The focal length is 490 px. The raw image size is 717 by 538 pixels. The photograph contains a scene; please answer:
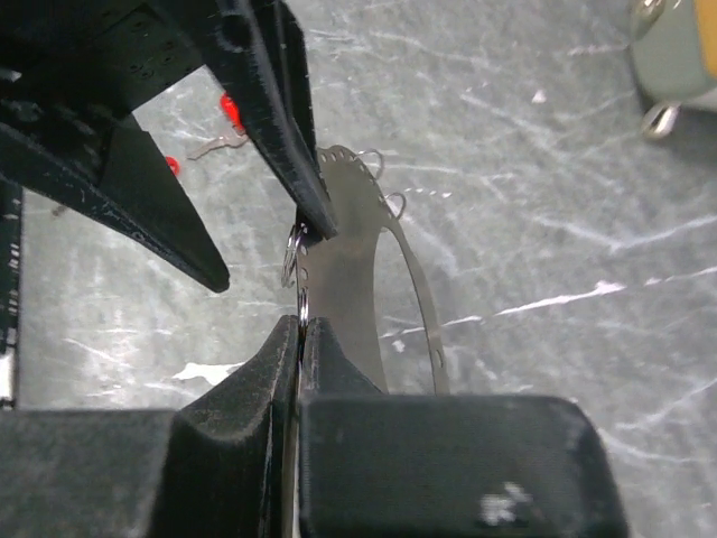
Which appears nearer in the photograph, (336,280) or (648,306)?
(336,280)

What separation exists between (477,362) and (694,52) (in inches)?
10.43

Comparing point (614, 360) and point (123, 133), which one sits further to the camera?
point (614, 360)

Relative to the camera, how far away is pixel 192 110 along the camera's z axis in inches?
15.64

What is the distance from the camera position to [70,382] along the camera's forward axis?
12.13 inches

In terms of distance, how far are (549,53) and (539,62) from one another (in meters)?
0.016

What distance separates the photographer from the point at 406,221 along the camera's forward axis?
377 millimetres

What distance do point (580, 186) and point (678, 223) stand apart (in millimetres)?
80

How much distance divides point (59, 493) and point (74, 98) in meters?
0.154

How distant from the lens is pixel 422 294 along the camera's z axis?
35.2 cm

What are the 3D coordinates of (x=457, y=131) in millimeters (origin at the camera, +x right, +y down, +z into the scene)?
(83, -115, 414)

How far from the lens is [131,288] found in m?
0.336

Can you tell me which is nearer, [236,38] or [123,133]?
[236,38]

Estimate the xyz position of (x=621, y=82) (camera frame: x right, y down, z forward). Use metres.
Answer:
(0.237, -0.169, 0.452)

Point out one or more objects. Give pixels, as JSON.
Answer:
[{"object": "keyring", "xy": [304, 304]}]

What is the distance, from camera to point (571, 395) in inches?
13.35

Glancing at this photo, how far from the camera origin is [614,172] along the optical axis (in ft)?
1.354

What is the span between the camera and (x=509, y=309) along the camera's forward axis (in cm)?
35.8
